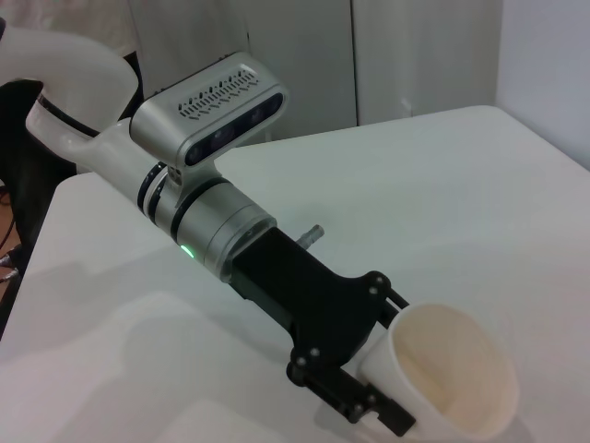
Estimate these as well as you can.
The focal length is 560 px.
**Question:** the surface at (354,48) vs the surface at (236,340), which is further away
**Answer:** surface at (354,48)

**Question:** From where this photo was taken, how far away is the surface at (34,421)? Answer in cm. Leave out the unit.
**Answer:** 40.3

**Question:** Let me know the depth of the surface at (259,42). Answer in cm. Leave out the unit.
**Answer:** 193.8

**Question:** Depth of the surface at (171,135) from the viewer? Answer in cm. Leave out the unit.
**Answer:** 29.8

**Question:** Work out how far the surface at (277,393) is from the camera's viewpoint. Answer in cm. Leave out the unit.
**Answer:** 40.5

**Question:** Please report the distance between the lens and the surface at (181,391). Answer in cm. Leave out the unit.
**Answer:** 41.4

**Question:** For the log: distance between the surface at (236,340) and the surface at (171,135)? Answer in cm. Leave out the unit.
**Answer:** 21.0

